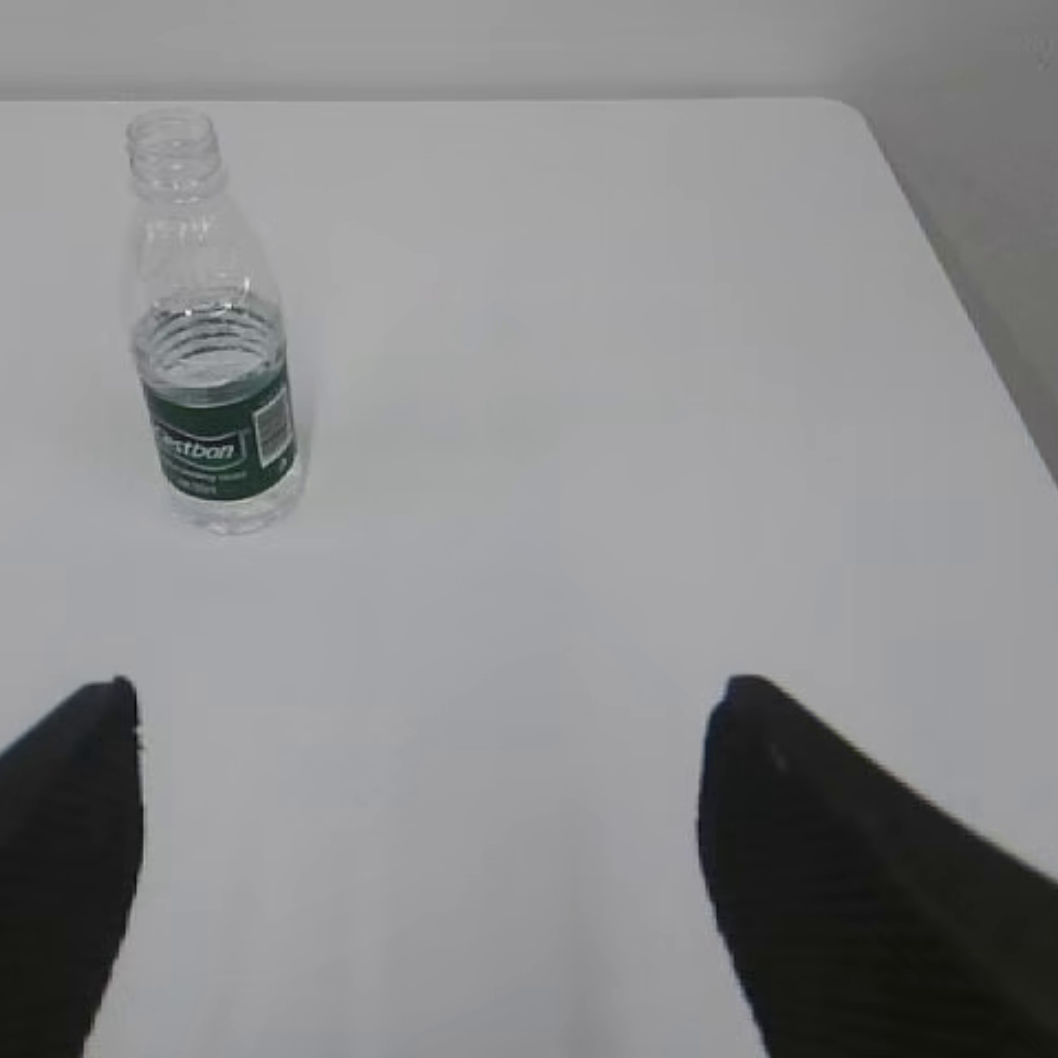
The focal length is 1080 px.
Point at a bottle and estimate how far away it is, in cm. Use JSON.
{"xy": [206, 303], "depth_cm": 39.0}
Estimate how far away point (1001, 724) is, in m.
0.403
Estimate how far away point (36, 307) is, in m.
0.568
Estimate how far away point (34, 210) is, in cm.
62.7
